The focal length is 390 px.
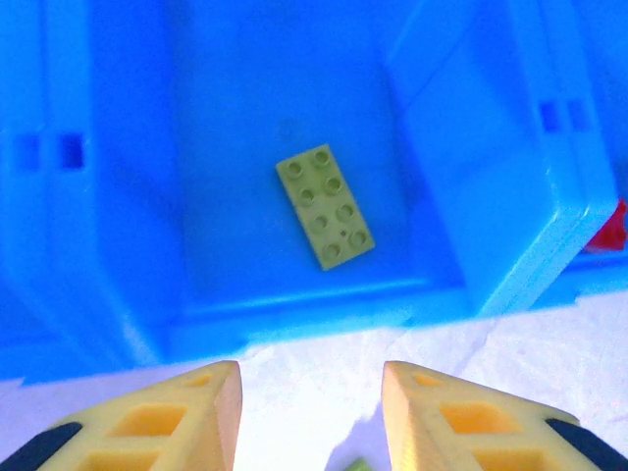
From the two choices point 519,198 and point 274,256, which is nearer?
point 519,198

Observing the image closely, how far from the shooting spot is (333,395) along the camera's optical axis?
0.683 ft

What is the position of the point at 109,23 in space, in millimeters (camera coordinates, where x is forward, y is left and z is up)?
(125, 65, 70)

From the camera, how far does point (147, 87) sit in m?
0.168

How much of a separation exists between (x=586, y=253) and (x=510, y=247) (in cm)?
12.6

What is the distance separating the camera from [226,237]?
0.211m

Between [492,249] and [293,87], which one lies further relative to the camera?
[293,87]

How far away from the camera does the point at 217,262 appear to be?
0.681 ft

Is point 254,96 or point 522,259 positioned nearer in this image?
point 522,259

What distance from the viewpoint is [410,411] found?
6.9 centimetres

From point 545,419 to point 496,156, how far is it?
10.3 cm

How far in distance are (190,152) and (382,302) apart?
13.3 centimetres

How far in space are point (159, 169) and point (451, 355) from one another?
0.606ft

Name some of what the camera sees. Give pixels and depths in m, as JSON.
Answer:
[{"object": "blue bin", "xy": [491, 226], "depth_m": 0.146}]

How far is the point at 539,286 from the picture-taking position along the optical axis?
0.492 ft

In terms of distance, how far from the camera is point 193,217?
0.688ft

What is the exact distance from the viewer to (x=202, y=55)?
223 millimetres

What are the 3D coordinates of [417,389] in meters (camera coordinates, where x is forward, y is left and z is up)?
(0.074, -0.021, -0.029)
